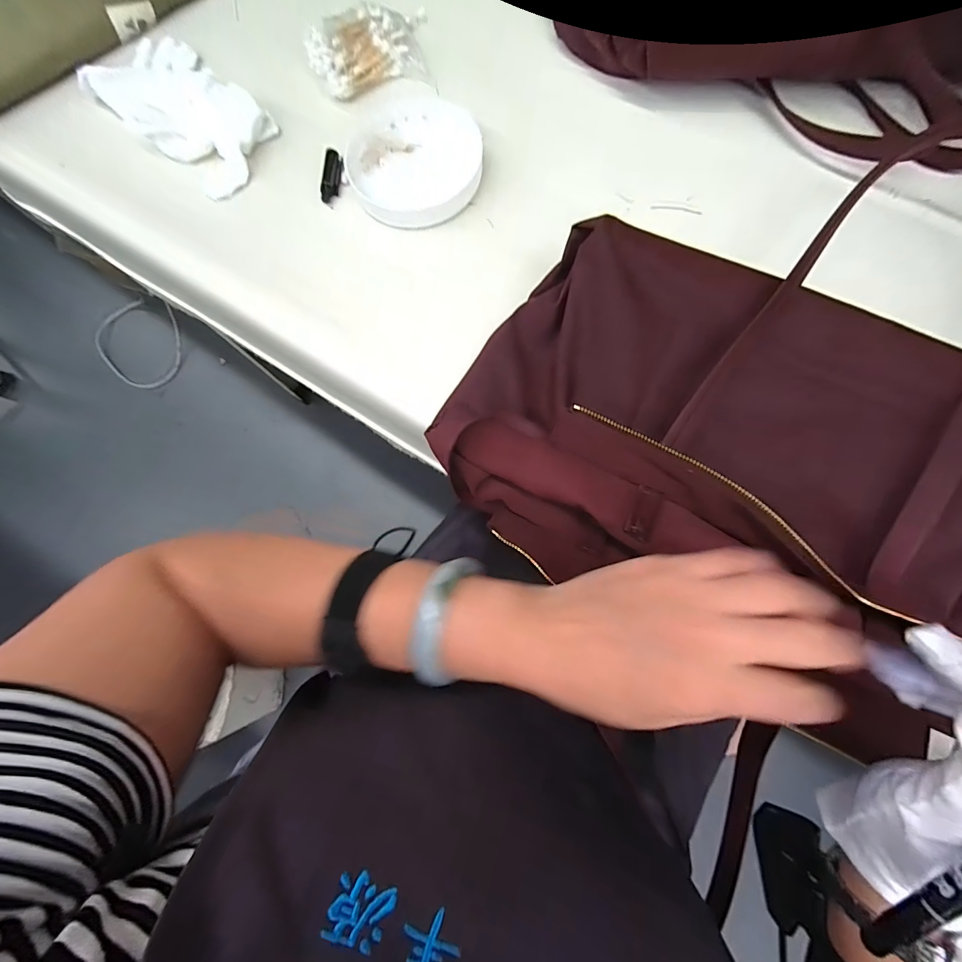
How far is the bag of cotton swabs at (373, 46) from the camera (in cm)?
38.7
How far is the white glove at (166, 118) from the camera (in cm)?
38.1
